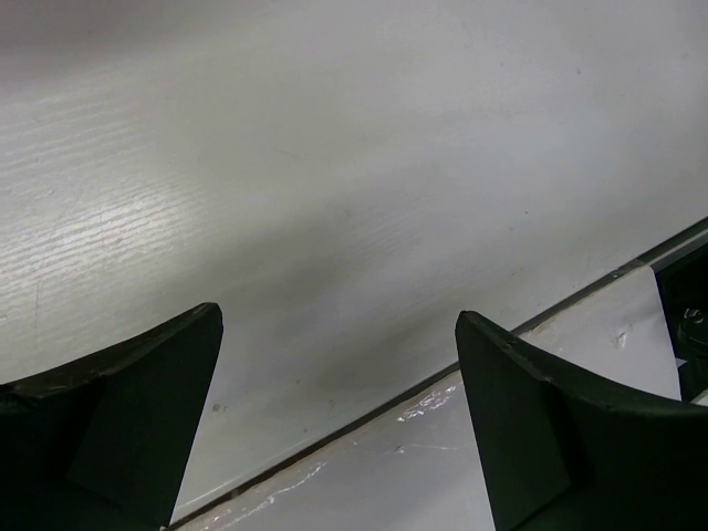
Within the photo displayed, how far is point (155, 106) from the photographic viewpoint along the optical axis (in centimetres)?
20.6

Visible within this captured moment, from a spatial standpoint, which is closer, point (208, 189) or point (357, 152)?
point (208, 189)

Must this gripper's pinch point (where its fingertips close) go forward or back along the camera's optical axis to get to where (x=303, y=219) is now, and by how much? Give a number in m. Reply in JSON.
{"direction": "forward", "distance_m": 0.081}

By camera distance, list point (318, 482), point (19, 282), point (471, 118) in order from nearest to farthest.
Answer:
point (19, 282) → point (318, 482) → point (471, 118)

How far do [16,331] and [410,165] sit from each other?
0.693 feet

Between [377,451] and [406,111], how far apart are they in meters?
0.20

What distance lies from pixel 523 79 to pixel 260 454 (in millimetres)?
270

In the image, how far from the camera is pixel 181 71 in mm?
209

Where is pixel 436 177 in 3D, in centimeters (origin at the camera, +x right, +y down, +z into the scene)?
(4.8, -5.4, 25.4)

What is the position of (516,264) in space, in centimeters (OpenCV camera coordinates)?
(10.3, -0.3, 27.5)

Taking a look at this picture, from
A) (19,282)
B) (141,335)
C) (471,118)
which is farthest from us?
(471,118)

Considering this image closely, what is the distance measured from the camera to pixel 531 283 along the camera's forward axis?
0.28 metres

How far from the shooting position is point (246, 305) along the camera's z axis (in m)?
0.22

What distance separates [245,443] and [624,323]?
0.26 meters

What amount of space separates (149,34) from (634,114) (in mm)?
308

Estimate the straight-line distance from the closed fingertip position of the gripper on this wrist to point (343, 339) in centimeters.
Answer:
9.4

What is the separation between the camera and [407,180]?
248 mm

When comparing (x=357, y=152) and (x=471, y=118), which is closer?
(x=357, y=152)

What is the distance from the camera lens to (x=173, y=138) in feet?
0.69

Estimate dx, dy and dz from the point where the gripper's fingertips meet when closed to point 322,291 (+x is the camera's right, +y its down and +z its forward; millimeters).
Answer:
(-11, -5, 86)

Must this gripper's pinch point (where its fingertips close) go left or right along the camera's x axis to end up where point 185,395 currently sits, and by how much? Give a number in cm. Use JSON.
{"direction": "left", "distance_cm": 4.1}

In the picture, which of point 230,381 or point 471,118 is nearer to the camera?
point 230,381

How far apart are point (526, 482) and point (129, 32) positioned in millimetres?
237

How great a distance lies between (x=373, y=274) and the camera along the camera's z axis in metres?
0.24

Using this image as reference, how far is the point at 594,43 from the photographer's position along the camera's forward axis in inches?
11.26

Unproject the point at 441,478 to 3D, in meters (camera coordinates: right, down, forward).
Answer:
(0.053, 0.127, 0.262)

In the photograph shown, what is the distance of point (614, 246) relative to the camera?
0.30 metres
